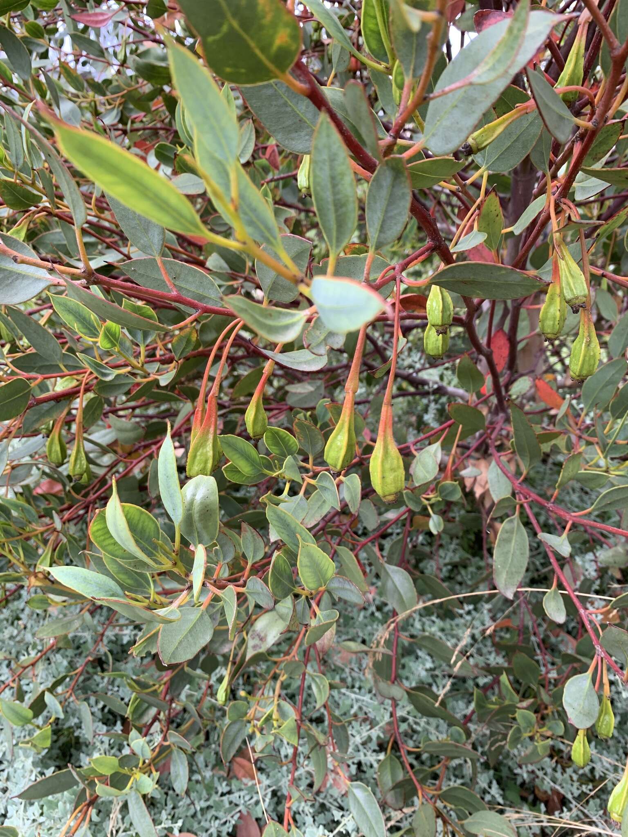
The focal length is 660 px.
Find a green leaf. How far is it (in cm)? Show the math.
Pixel: (128, 180)
Edges: (54, 126), (207, 237)
Size in pixels = √((207 - 54)² + (237 - 126)²) = 189 px
Real size ≈ 5.3 cm
Depth = focal length · real size / size in pixels = 660 · 5.3 / 189 = 18.5 cm
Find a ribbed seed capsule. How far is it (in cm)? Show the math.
Pixel: (387, 460)
Edges: (384, 404), (388, 502)
Size in pixels = √((388 - 384)² + (502 - 404)²) = 98 px
Real size ≈ 4.4 cm
Depth = focal length · real size / size in pixels = 660 · 4.4 / 98 = 29.6 cm
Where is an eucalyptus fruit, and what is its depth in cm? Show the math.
Pixel: (584, 349)
Edges: (581, 380), (588, 310)
Size in pixels = √((588 - 581)² + (380 - 310)²) = 70 px
Real size ≈ 3.6 cm
Depth = focal length · real size / size in pixels = 660 · 3.6 / 70 = 33.9 cm
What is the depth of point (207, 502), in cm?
31.0
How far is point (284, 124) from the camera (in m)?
0.279
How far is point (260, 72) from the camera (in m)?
0.207
